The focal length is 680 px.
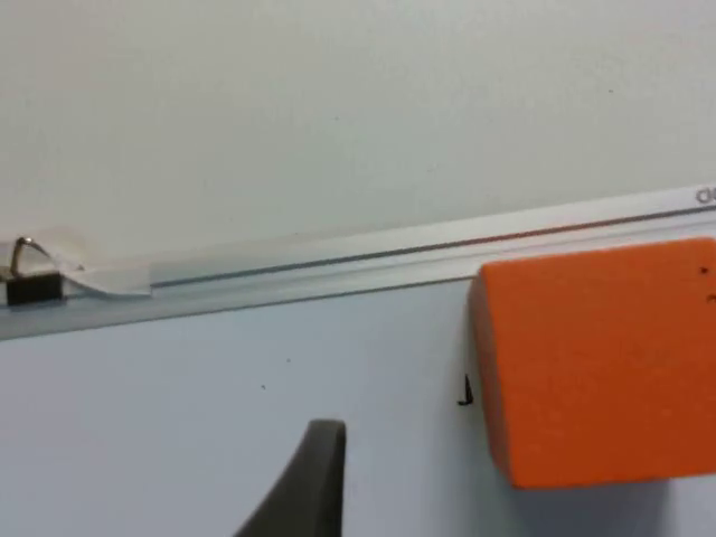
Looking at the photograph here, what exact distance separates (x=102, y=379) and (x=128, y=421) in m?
0.015

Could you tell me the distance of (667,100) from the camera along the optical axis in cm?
20.5

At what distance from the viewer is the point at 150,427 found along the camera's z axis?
204 millimetres

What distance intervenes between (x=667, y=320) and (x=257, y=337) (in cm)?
11.2

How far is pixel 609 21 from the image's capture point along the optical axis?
0.209 meters

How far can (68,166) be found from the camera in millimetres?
218

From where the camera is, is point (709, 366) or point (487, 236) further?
point (487, 236)

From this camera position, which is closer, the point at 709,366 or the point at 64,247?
the point at 709,366

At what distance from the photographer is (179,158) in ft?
0.706

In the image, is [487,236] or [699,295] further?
[487,236]

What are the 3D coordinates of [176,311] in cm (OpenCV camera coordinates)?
(-5.5, 0.7, 20.7)

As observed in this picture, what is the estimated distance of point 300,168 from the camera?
0.212 meters

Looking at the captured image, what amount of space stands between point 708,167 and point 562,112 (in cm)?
4.5

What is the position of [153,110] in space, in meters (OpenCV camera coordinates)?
(-0.064, -0.056, 0.217)

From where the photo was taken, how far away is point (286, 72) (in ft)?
0.706

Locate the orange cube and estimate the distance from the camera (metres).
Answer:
(603, 365), 0.145 metres

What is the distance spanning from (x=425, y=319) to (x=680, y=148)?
3.57 inches

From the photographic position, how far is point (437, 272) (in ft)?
0.661
